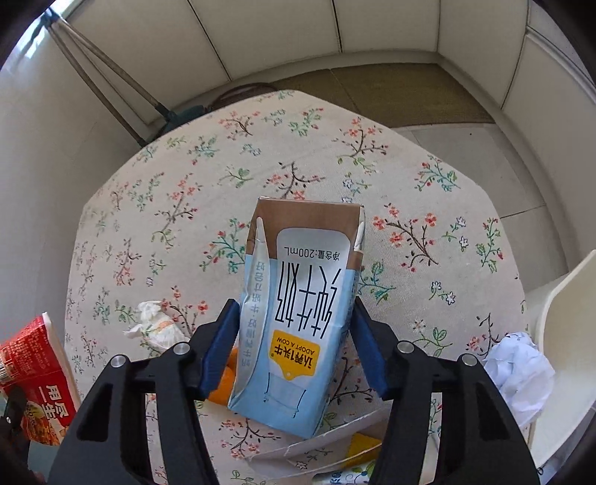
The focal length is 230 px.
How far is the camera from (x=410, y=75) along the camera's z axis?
1.906 ft

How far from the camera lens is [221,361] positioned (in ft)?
0.272

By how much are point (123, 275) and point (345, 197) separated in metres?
0.249

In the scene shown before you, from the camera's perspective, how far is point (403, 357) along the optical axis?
6.8cm

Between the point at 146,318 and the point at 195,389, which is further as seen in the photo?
the point at 146,318

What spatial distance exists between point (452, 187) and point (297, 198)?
0.475ft

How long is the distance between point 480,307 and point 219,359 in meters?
0.178

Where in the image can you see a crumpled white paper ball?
(519, 369)

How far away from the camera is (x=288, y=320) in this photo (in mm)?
102

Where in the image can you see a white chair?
[566, 317]

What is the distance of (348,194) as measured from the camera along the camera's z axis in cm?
18.4

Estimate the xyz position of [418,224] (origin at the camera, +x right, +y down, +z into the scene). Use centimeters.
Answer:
(9.9, -1.7, 16.2)

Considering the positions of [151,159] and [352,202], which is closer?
[352,202]

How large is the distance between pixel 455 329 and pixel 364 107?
64.2 centimetres

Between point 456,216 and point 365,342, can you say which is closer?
point 365,342

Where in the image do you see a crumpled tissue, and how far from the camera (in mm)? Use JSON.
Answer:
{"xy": [156, 326], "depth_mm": 159}

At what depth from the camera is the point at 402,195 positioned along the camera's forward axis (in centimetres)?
17.6

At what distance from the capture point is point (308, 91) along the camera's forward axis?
2.093 feet

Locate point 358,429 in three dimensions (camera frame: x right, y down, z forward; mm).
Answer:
(34, 96, 89)

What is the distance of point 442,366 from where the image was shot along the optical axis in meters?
0.064
